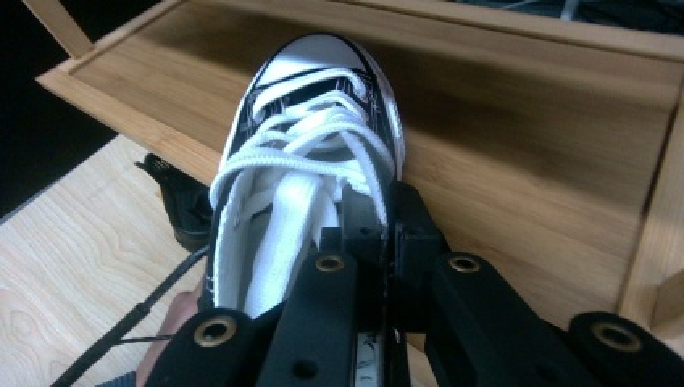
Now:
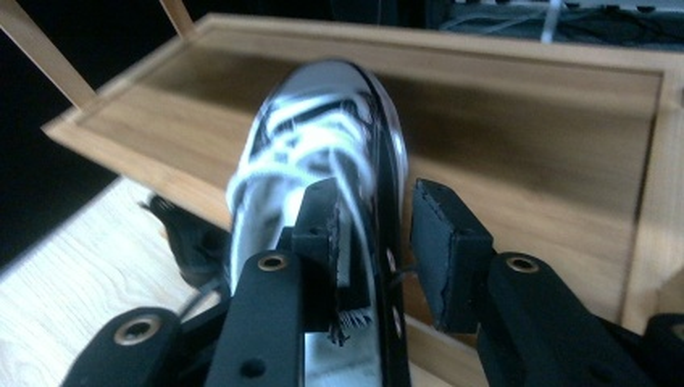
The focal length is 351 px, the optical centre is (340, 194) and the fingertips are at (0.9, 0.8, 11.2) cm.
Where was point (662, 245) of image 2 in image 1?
[667, 242]
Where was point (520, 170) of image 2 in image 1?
[528, 153]
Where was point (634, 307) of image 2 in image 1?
[632, 301]
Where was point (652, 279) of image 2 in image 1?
[653, 275]
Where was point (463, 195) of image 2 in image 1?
[466, 176]
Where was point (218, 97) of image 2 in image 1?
[218, 56]
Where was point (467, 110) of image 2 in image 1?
[476, 86]
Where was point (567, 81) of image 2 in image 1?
[587, 64]
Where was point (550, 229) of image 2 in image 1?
[555, 218]
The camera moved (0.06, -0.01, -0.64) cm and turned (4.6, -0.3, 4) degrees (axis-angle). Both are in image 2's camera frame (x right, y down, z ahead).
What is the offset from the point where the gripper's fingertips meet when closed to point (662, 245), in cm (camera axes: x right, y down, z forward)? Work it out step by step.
In image 1: (667, 242)
Lens distortion: small
Without the rotation = (667, 242) rotated by (-4.6, 0.3, -4) degrees = (678, 248)
Shift in x = 678 - 662 = 16 px
Pixels from centre = 678 - 340 = 338 px
Depth = (focal length * move right - pixels from centre * move ahead) / shift = (351 * 0.06 - 338 * (-0.64)) / 16 = (21.06 - (-216.32)) / 16 = 237.38 / 16 = 14.8 cm
Right of the camera = (x - centre x) * depth / focal length = (662 - 340) * 14.8 / 351 = 13.6 cm
Down from the camera = (y - centre y) * depth / focal length = (245 - 194) * 14.8 / 351 = 2.2 cm
From the fingertips = (right, down, depth) - fingertips = (13.6, 2.2, 14.8) - (0.9, 0.8, 11.2) = (12.7, 1.4, 3.6) cm
If I closed now, would that point be between the fingertips? no
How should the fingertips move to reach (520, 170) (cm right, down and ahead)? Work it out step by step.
In image 1: (528, 153)
Lens distortion: small
Without the rotation = (528, 153) rotated by (-4.6, 0.3, -4) degrees = (527, 168)
Shift in x = 527 - 520 = 7 px, too small to triangulate
Depth by eye ~ 19.1 cm
Right of the camera = (x - centre x) * depth / focal length = (520 - 340) * 19.1 / 351 = 9.8 cm
Down from the camera = (y - centre y) * depth / focal length = (170 - 194) * 19.1 / 351 = -1.3 cm
From the fingertips = (right, down, depth) - fingertips = (9.8, -1.3, 19.1) - (0.9, 0.8, 11.2) = (8.9, -2.1, 7.9) cm
If I closed now, would that point be between the fingertips? no
